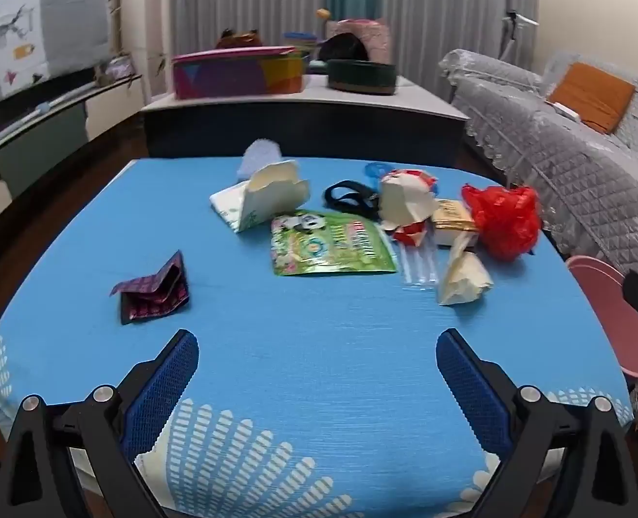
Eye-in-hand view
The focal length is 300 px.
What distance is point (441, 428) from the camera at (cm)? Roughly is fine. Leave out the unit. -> 17
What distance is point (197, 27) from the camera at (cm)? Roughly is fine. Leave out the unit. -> 162
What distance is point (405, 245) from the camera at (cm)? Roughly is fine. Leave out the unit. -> 31
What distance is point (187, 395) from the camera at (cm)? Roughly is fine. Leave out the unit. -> 18
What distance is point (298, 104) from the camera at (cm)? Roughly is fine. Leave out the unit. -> 43
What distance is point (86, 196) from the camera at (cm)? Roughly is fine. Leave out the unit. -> 104
